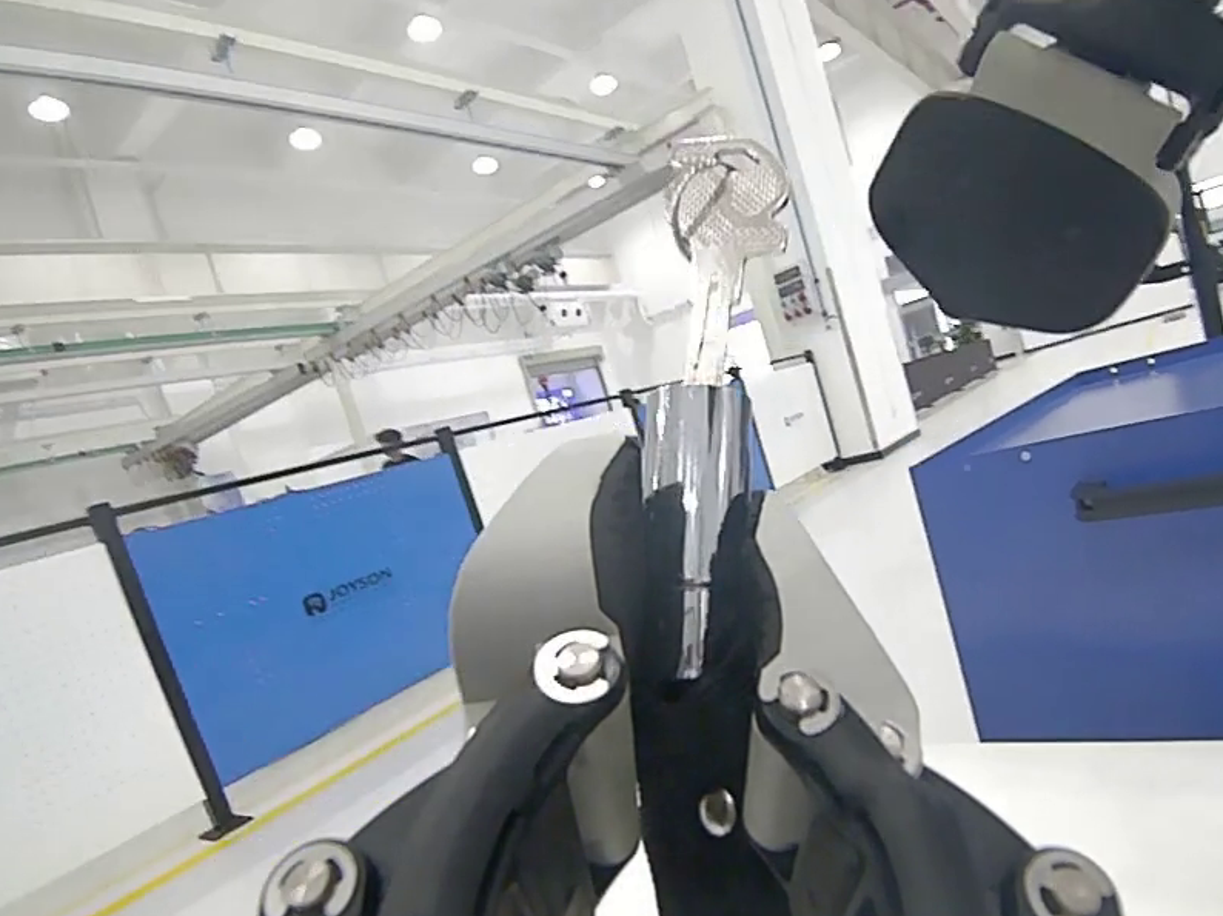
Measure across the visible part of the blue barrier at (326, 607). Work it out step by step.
Actual span ≈ 100.2 cm
Endpoints: (286, 495), (364, 709)
Span in pixels = √((364 − 286)² + (709 − 495)²) = 228 px
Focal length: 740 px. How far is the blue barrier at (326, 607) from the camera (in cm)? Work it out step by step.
Distance = focal length × actual span / span in pixels = 740 × 100.2 / 228 = 325.2 cm
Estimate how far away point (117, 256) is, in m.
4.70
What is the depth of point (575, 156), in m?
5.81
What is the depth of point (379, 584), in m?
3.38
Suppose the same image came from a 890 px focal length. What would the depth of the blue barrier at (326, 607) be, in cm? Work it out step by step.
Distance = focal length × actual span / span in pixels = 890 × 100.2 / 228 = 391.1 cm
